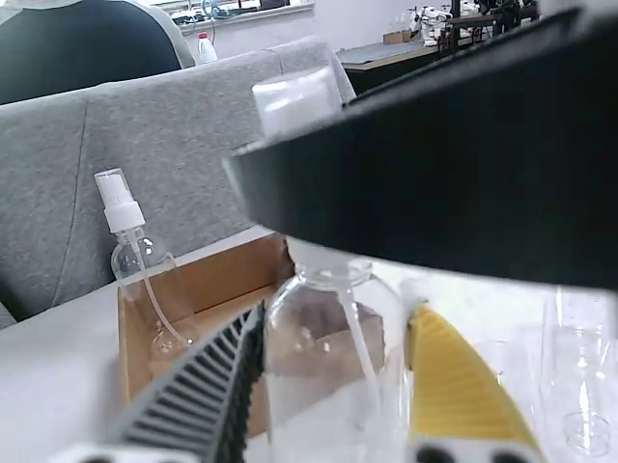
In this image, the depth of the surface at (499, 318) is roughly 324mm.
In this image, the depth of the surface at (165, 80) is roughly 477mm.
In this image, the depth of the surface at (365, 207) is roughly 65mm.
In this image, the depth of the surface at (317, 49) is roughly 566mm.
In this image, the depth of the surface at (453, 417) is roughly 83mm.
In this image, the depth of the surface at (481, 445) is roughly 74mm.
